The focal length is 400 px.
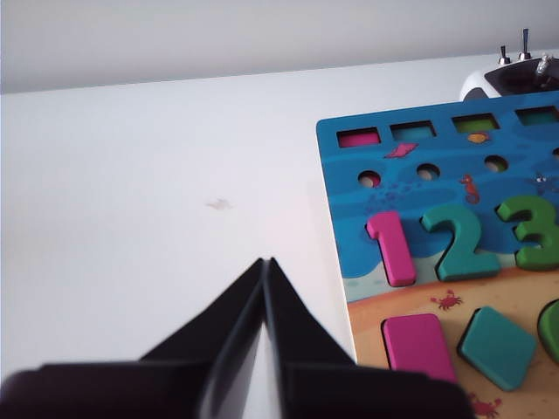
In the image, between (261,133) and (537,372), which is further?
(261,133)

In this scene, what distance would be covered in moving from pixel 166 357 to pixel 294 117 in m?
0.34

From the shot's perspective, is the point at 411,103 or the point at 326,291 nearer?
the point at 326,291

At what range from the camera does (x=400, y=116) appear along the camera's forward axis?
0.778 feet

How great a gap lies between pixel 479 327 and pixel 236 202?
177mm

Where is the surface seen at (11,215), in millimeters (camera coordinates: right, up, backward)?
(-204, -3, -295)

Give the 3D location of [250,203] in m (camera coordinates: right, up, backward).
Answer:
(-0.026, 0.005, -0.283)

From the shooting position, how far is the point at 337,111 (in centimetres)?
39.1

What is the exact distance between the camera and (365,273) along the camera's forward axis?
7.21 inches

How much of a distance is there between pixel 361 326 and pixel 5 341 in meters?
0.18

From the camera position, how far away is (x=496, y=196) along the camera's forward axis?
20.2 centimetres

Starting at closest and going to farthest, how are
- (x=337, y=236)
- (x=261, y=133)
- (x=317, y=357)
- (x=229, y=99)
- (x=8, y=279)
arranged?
(x=317, y=357) < (x=337, y=236) < (x=8, y=279) < (x=261, y=133) < (x=229, y=99)

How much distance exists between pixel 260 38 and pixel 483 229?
38.5cm

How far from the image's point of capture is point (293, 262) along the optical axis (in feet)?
0.77

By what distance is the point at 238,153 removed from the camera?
0.34 meters

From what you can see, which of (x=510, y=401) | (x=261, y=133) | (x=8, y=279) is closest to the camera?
(x=510, y=401)

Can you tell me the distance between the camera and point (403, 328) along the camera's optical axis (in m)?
0.16

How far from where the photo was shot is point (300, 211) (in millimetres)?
271

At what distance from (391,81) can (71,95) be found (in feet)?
1.20

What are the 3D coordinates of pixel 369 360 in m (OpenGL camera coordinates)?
(0.034, -0.062, -0.164)

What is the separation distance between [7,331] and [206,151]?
19.3 centimetres

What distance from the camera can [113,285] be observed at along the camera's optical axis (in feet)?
0.76

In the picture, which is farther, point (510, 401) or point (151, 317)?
point (151, 317)
